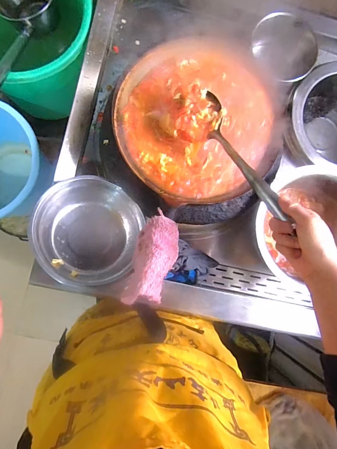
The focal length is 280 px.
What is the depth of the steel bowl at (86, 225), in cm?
59.3
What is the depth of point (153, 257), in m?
0.465
